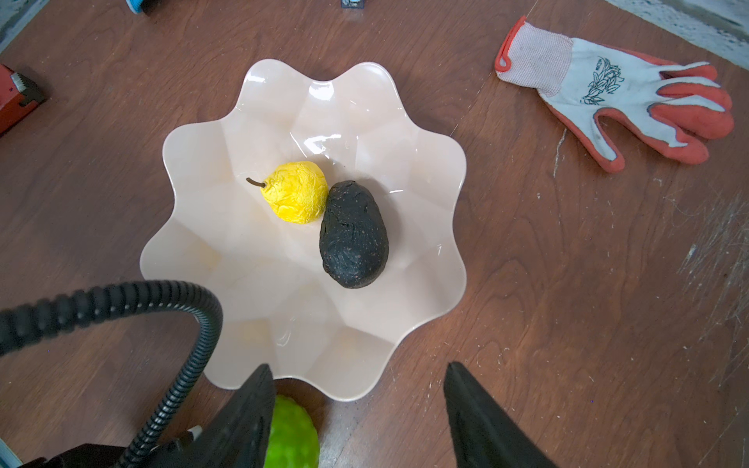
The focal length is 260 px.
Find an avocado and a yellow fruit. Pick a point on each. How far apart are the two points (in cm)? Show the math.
Avocado: pixel (353, 235), depth ~ 20.1 cm
Yellow fruit: pixel (298, 197), depth ~ 22.2 cm
Offset in the image plane ~ 5.6 cm
Depth offset = 22.2 - 20.1 = 2.1 cm
Distance = sqrt(offset in the image plane**2 + depth offset**2) = sqrt(5.6**2 + 2.1**2) = 6.0 cm
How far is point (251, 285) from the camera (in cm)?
24.0
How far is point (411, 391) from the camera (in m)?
0.238
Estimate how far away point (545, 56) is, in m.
0.277
